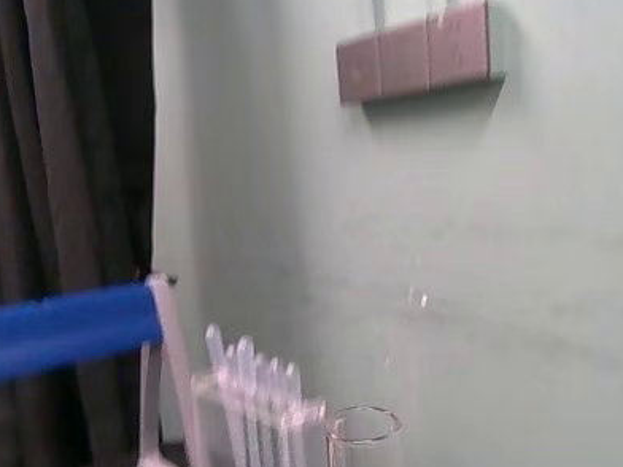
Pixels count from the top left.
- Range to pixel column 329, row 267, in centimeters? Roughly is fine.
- 106cm
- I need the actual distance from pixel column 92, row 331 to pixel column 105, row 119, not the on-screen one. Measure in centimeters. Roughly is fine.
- 48cm
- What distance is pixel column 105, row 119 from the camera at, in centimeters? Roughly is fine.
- 104cm
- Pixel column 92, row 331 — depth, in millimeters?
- 678mm
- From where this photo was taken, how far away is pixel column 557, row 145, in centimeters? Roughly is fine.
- 71cm
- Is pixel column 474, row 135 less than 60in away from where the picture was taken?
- Yep
